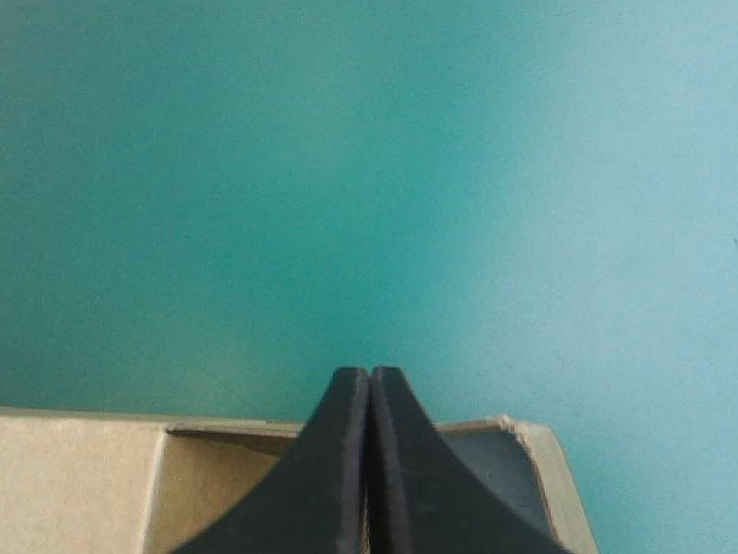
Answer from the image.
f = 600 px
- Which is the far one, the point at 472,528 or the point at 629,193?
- The point at 629,193.
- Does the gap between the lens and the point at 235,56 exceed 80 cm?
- No.
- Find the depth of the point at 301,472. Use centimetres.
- 8.2 cm.
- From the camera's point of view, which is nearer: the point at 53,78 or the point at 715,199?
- The point at 715,199.
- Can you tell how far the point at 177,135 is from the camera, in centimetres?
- 44.0 cm.
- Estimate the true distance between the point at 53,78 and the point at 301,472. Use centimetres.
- 51.8 cm.
